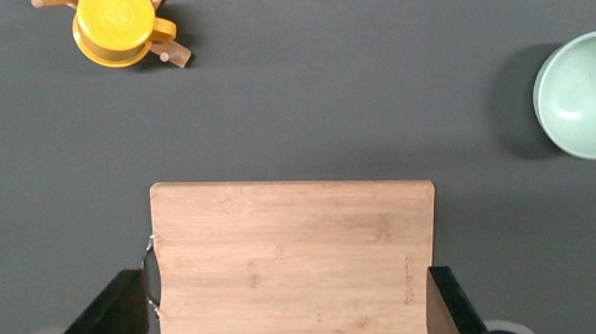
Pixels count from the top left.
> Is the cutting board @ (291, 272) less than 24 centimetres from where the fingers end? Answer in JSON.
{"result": false}
